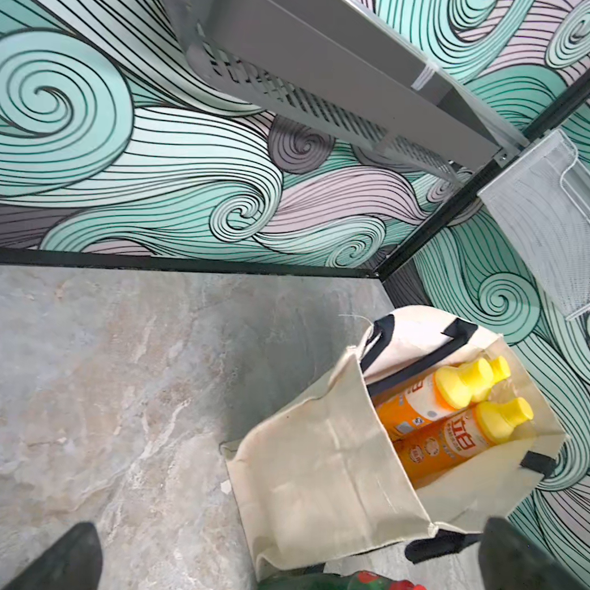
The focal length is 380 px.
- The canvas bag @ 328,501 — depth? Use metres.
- Around 0.347 metres.
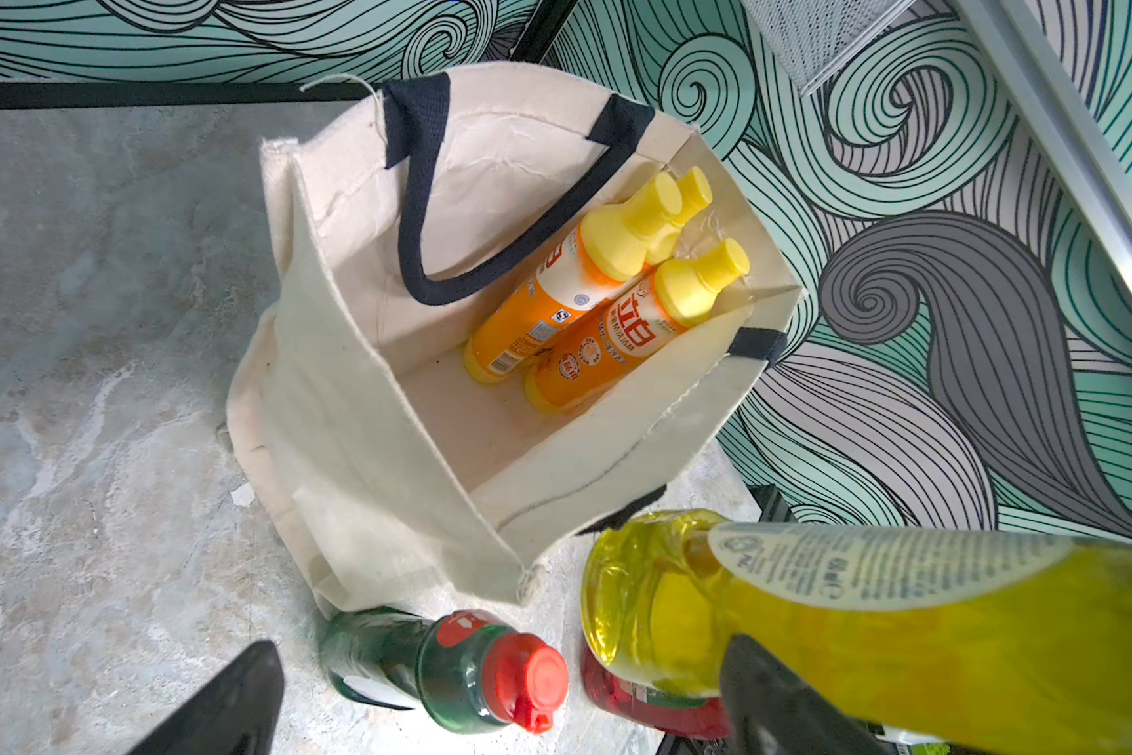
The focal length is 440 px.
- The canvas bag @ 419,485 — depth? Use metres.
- Around 0.149 metres.
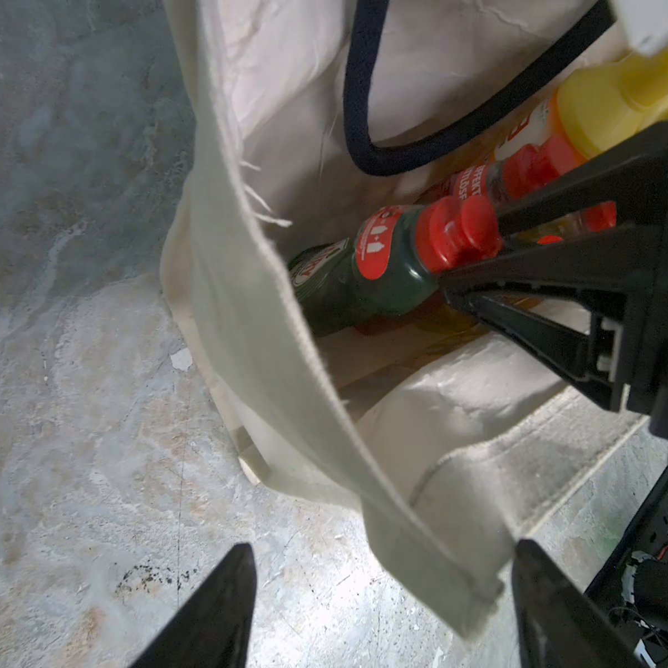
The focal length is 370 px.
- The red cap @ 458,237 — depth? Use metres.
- Around 0.156 metres.
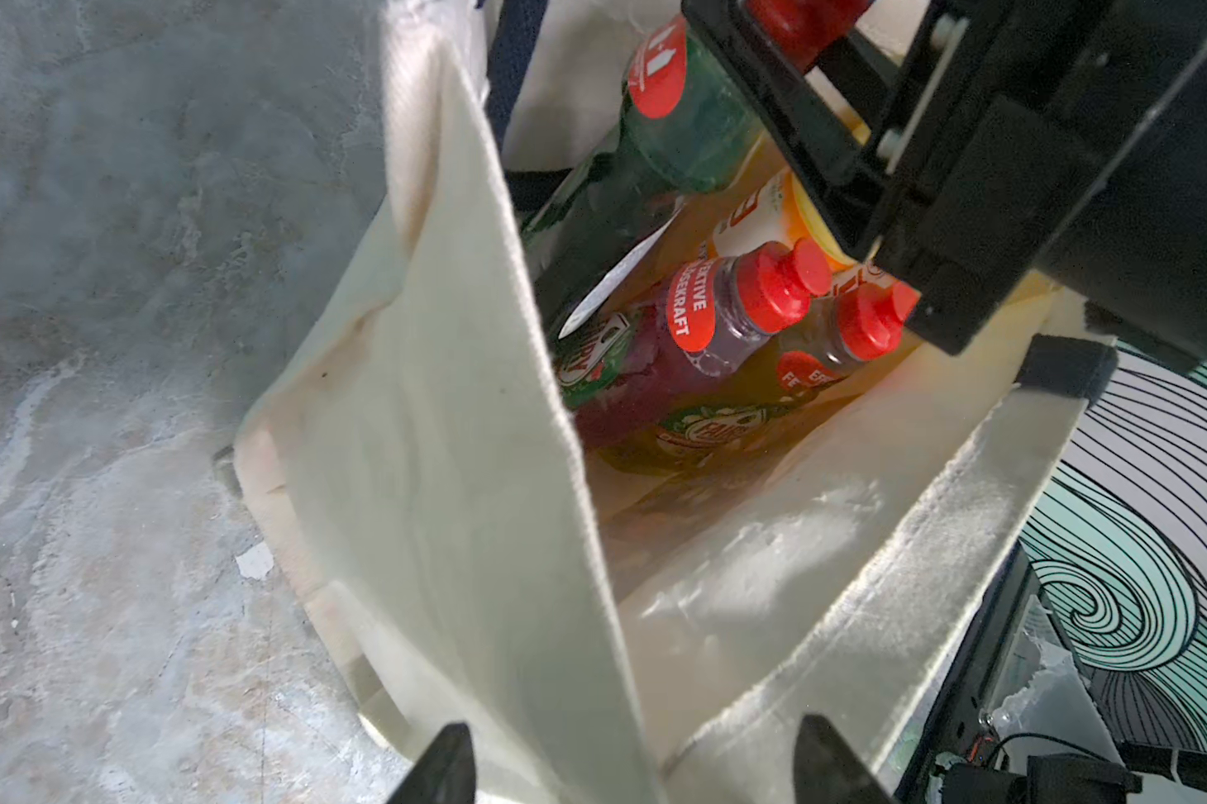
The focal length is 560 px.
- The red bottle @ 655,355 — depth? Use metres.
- Around 0.256 metres.
